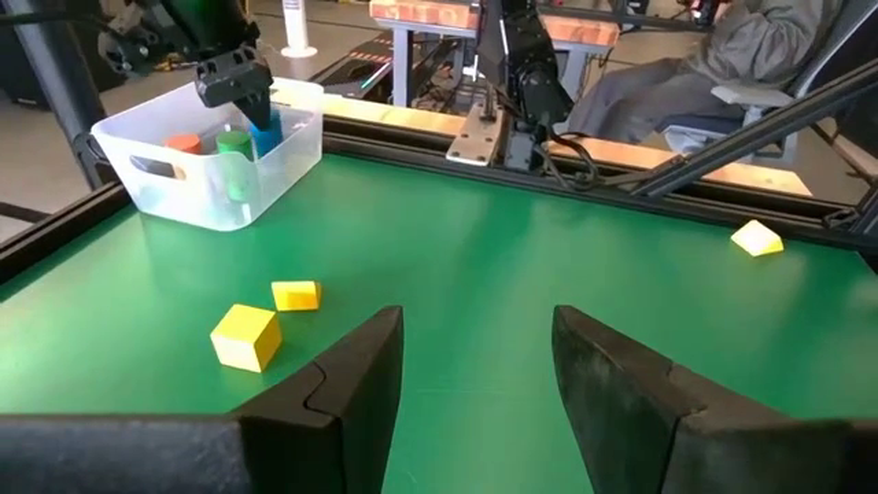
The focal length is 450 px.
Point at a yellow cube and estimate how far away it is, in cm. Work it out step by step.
Position in the image: (244, 336)
Edges: (215, 330), (279, 345)
Apparent span = √((279 − 215)² + (345 − 330)²) = 66 px
Actual span ≈ 4.2 cm
Depth = focal length × actual span / apparent span = 450 × 4.2 / 66 = 28.6 cm
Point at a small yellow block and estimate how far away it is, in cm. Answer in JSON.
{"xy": [755, 238], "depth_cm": 43.1}
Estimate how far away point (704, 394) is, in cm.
6.4
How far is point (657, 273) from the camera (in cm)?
39.7
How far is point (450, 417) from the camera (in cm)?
27.5
